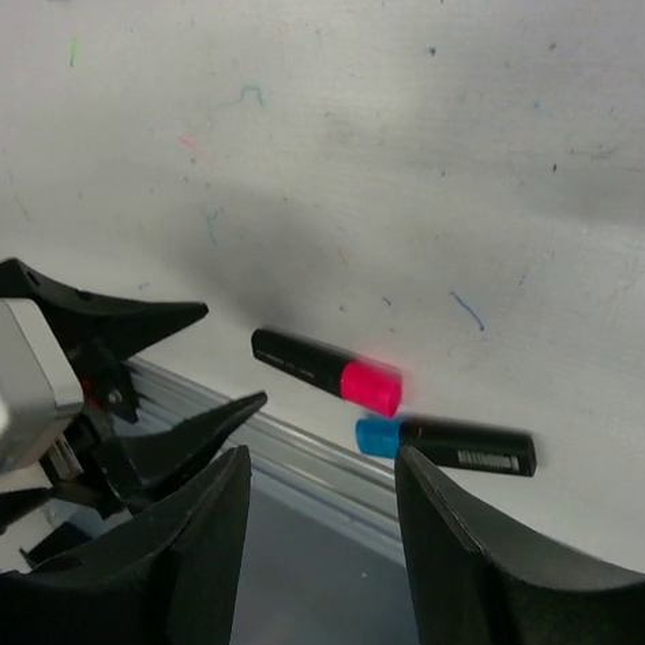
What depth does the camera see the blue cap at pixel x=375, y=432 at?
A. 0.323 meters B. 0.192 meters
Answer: A
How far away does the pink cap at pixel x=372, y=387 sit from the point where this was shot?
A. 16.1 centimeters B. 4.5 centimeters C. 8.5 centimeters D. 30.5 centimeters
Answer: D
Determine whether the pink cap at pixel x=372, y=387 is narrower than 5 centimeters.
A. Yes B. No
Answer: A
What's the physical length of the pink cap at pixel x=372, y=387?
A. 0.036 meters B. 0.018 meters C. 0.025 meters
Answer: A
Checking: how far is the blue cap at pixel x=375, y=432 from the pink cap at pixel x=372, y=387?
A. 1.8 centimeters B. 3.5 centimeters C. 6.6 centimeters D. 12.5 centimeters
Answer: B
